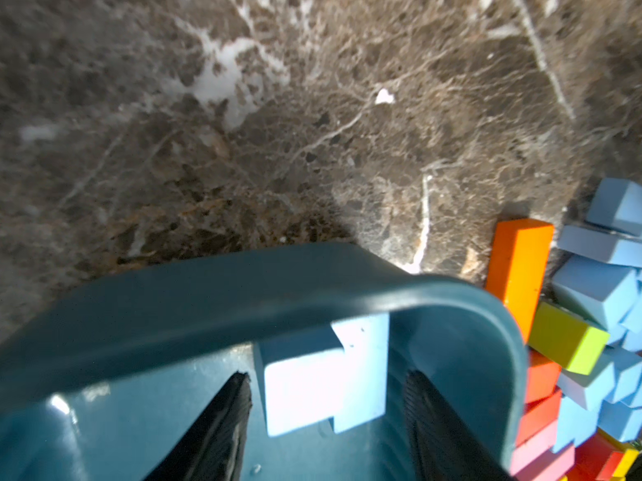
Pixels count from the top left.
Straight-line check: does the orange bar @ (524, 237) lie more than 300mm from the fingertips?
nope
In the image, to move the blue cube @ (628, 208) to the small matte sky-blue cube @ (595, 289), is the direction down or up?
down
In the picture, does the blue cube @ (628, 208) sit to the left or to the right of the jaws of the gripper?
right
Need to move the gripper toward the small matte sky-blue cube @ (595, 289) — which way sideways should it go?
right
Is 60mm of forward travel too little to carry the fingertips to the point where they line up with the small matte sky-blue cube @ (595, 289)?
yep
